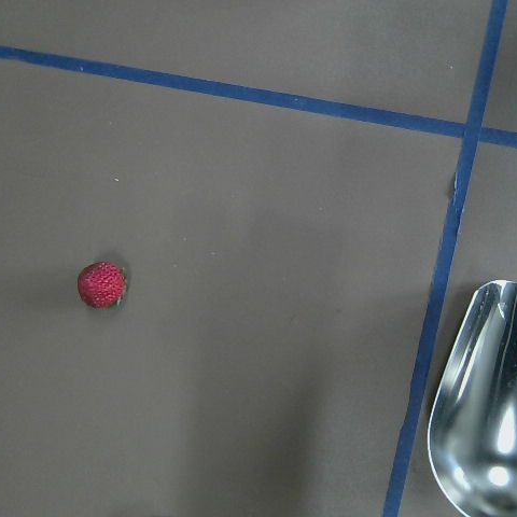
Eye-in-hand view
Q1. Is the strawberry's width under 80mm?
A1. Yes

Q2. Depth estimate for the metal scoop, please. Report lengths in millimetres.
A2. 306

